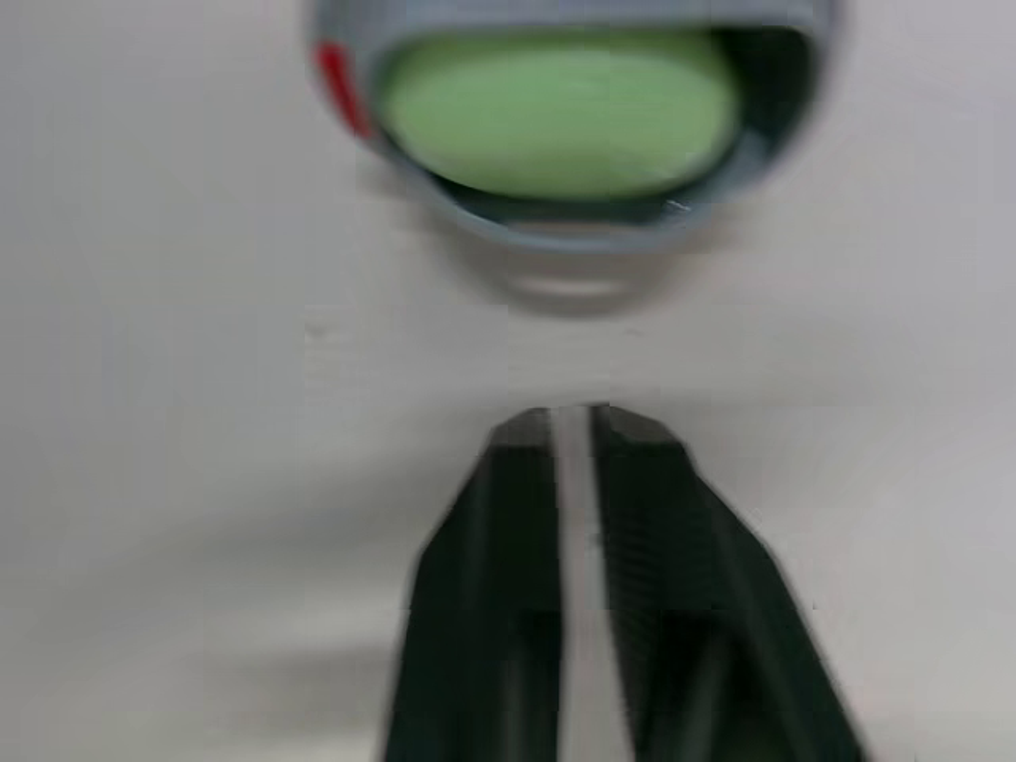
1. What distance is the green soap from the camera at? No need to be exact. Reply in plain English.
The green soap sits 7 centimeters from the camera.
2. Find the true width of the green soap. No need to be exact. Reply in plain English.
The green soap has a width of 2 centimeters.
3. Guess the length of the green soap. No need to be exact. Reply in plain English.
The longest side of the green soap is approximately 5 centimeters.
